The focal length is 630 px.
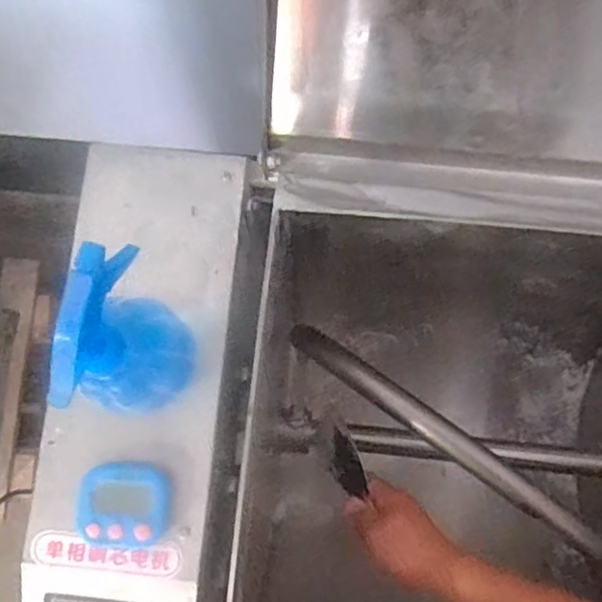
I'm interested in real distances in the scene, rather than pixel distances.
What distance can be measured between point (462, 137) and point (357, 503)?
0.370m

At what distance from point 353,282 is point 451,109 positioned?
0.382m

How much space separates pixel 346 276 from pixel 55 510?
0.490m

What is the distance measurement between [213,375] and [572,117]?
0.367 m

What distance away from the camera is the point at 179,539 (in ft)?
1.637

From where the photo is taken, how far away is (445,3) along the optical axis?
463 millimetres

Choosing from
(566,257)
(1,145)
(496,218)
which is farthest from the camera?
(1,145)

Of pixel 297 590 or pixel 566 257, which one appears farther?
pixel 297 590

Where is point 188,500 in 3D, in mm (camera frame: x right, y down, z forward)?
(-90, 160, 505)

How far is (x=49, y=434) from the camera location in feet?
1.690

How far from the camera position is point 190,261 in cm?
54.0

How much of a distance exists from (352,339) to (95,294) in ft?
1.899

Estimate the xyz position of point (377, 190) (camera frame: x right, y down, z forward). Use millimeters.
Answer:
(67, -96, 548)

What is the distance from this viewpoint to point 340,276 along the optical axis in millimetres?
870

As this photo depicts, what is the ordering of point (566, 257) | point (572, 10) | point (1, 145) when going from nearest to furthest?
point (572, 10) < point (566, 257) < point (1, 145)

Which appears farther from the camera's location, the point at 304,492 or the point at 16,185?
the point at 16,185

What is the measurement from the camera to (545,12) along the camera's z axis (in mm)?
458

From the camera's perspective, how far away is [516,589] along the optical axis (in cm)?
48.4

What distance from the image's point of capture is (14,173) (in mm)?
1471

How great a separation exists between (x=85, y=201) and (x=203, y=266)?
12.0 centimetres

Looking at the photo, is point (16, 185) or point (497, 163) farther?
point (16, 185)

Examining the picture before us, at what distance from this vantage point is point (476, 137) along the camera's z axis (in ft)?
1.752

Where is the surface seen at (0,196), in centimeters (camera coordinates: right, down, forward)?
(-70.9, -24.6, 148.2)
